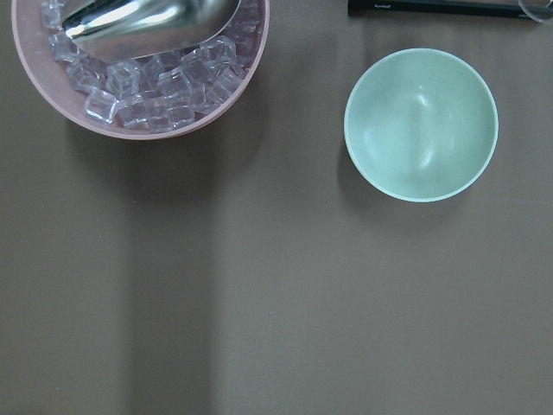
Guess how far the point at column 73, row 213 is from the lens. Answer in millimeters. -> 402 millimeters
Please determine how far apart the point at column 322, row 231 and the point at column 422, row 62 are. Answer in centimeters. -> 18.3 centimeters
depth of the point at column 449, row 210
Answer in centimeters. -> 40.8 centimeters
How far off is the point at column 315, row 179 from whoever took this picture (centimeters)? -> 40.6 centimeters
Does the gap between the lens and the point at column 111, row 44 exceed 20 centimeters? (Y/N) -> Y
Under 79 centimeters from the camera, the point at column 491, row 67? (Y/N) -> Y
